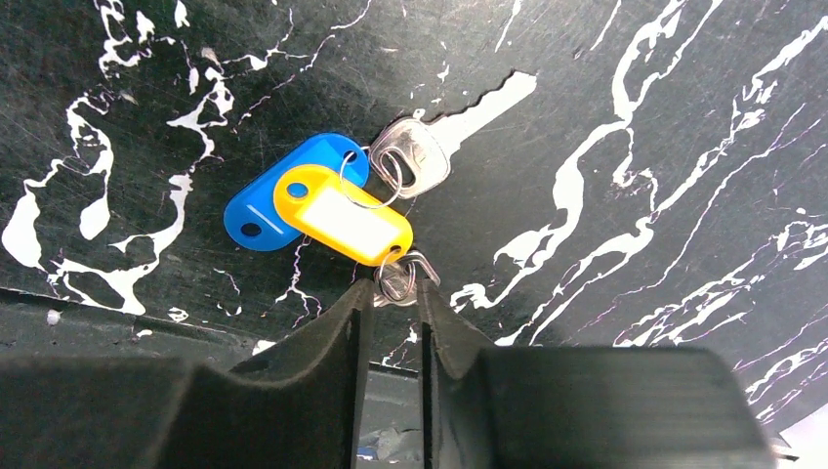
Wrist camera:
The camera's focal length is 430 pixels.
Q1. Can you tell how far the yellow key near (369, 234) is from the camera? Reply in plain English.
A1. I'd say 5.4 in.

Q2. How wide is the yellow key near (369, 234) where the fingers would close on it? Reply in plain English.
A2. Around 0.8 in across.

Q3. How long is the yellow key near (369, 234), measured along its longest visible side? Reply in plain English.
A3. Looks like 1.9 in.

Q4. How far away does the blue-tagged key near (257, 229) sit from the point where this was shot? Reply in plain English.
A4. 5.2 in, roughly.

